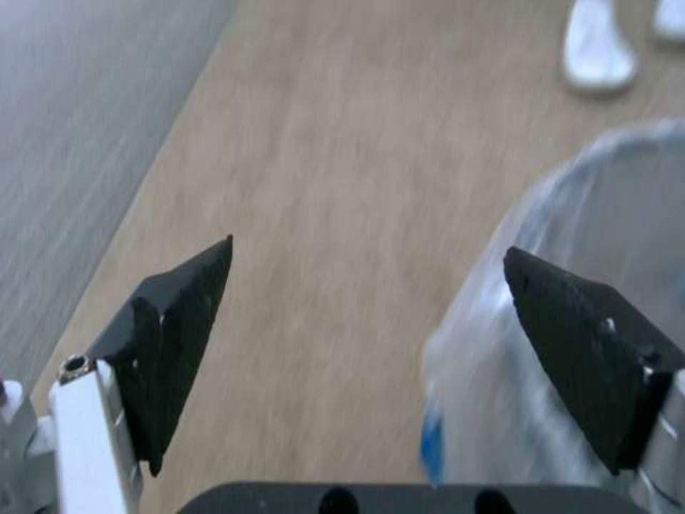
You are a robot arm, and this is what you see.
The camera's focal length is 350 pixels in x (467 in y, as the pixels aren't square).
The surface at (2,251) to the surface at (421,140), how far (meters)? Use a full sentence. In the real scene, the surface at (2,251) and the surface at (421,140) are separated by 0.826 m, point to point.
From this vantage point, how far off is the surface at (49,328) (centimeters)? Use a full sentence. From the viewpoint of this photo, the surface at (49,328) is 55.7 cm away.
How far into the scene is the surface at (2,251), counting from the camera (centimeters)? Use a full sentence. In camera coordinates, the surface at (2,251) has a depth of 68.0 cm.
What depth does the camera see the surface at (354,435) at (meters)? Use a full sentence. The surface at (354,435) has a depth from the camera of 0.385 m.
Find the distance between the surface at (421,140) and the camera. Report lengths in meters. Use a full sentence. The distance between the lens and the surface at (421,140) is 0.570 m.
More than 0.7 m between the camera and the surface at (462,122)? No.
